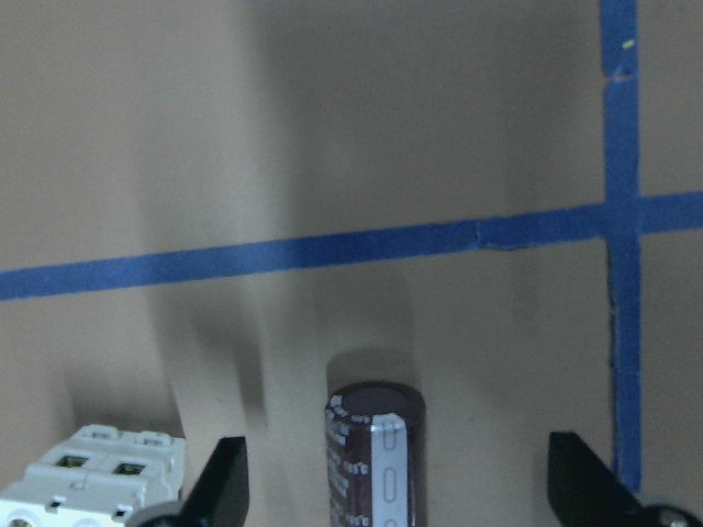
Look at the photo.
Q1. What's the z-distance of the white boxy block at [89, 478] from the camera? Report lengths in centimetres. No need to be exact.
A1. about 15 cm

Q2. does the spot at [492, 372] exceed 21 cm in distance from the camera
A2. no

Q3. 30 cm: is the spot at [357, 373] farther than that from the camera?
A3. no

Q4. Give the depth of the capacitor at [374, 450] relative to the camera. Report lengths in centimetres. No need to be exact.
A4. about 14 cm

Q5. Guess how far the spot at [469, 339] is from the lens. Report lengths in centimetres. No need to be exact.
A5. about 16 cm

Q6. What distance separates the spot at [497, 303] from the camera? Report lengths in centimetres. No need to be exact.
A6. about 16 cm

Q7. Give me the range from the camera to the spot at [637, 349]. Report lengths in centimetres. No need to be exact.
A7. about 16 cm

